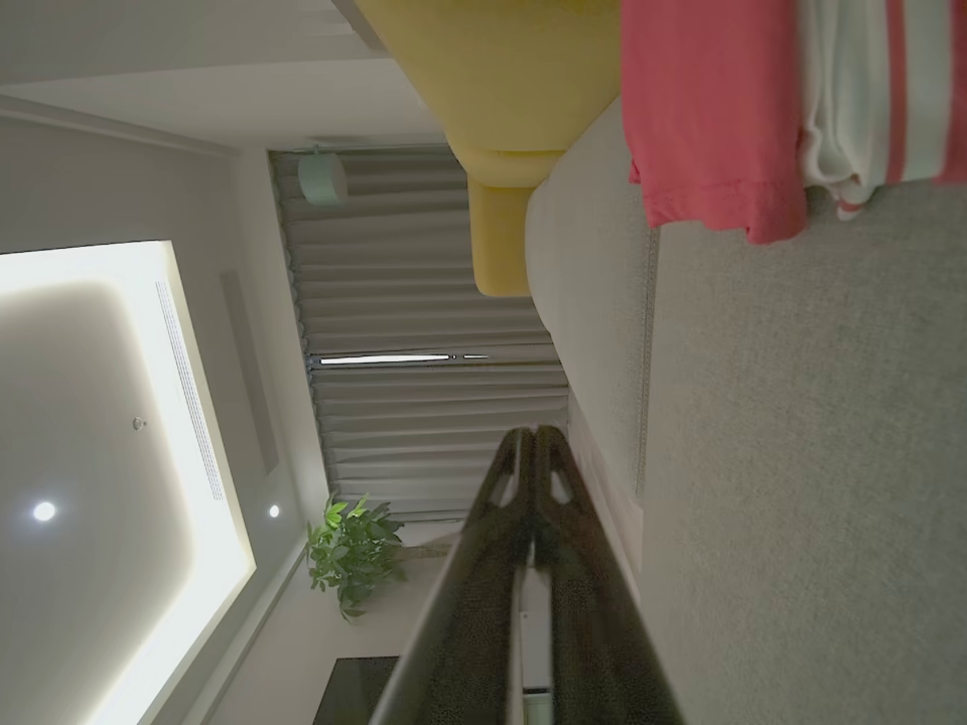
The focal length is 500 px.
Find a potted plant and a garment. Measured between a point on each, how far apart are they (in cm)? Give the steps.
Potted plant: pixel (353, 553), depth ≈ 333.3 cm
Garment: pixel (739, 112), depth ≈ 14.7 cm
Offset across the image ≈ 166.9 cm
Depth offset = 333.3 − 14.7 = 318.6 cm
Straight-line distance = √(offset across the image² + depth offset²) = √(166.9² + 318.6²) = 359.7 cm
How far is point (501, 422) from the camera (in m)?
4.016
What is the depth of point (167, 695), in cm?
243.2
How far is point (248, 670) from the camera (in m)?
2.950
